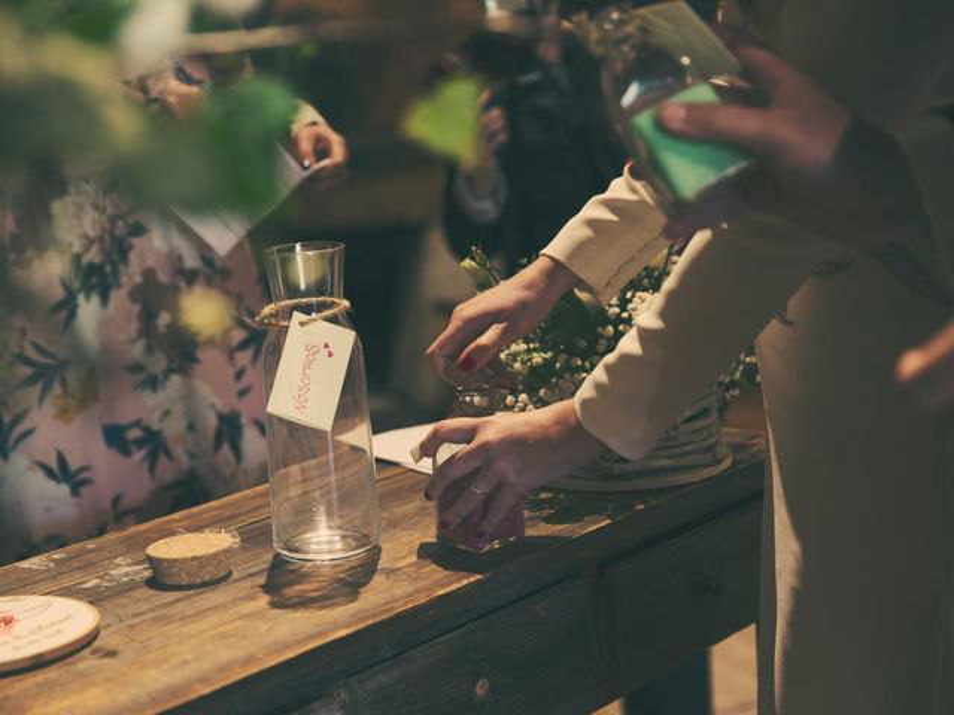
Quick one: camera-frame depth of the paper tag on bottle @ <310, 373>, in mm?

It's about 1616 millimeters away.

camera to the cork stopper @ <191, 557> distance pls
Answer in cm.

The camera is 159.8 centimeters from the cork stopper @ <191, 557>.

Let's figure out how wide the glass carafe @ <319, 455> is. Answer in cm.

Maybe 9.0 centimeters.

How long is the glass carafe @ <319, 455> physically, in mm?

I make the glass carafe @ <319, 455> about 279 millimeters.

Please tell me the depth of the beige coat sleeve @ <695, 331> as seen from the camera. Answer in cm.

Roughly 147.8 centimeters from the viewpoint.

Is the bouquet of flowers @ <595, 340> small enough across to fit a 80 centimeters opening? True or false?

true

